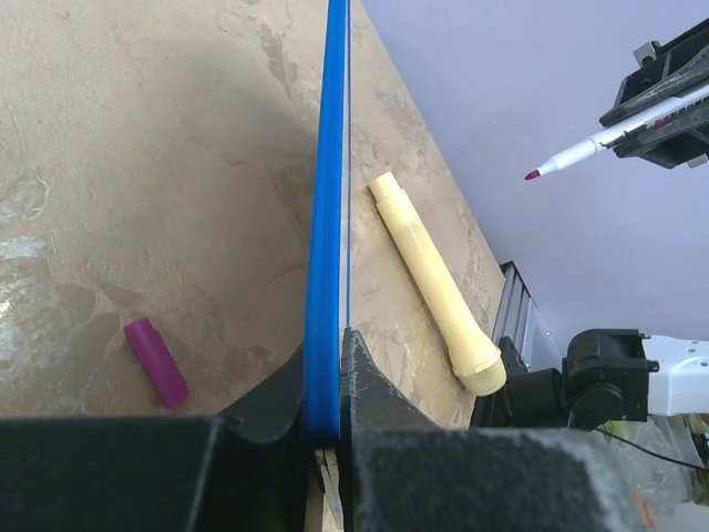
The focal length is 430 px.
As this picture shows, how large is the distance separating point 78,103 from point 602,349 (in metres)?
0.454

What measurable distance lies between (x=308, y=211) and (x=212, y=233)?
9.5cm

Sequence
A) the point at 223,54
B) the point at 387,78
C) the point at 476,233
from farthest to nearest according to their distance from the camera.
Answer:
the point at 476,233
the point at 387,78
the point at 223,54

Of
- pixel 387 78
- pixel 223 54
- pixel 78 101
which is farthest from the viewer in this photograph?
pixel 387 78

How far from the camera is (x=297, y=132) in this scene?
1.159 feet

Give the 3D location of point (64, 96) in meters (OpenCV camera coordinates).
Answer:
(-0.143, -0.083, 0.205)

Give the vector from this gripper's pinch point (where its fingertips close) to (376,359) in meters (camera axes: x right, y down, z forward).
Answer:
(0.019, 0.046, 0.188)

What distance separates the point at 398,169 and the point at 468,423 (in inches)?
11.12

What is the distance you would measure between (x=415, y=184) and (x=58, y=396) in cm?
42.8

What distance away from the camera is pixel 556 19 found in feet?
1.805

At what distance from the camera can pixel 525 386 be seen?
45.6cm

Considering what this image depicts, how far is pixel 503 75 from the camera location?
23.60 inches

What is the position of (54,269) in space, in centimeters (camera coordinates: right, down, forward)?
(-12.7, 0.0, 17.7)

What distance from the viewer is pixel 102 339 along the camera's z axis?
0.597 feet

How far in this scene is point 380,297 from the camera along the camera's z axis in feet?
1.215

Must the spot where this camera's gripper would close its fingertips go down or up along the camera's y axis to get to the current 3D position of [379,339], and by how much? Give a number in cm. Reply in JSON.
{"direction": "down", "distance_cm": 3.2}

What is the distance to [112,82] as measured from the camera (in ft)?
0.751

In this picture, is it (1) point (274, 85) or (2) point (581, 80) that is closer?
(1) point (274, 85)

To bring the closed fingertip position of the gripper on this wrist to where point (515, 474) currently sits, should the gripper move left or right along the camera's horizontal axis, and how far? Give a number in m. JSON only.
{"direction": "right", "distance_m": 0.019}

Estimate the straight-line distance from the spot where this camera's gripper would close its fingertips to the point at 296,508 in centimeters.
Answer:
9.1

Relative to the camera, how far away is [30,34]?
20.3cm

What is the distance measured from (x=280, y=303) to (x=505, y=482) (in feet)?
0.818

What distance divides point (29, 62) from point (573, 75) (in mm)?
596

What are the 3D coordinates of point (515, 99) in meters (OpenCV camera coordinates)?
(0.218, -0.241, 0.606)

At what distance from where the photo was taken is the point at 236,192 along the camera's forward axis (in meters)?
0.275

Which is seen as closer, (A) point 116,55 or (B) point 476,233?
(A) point 116,55

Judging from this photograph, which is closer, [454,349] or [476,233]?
[454,349]
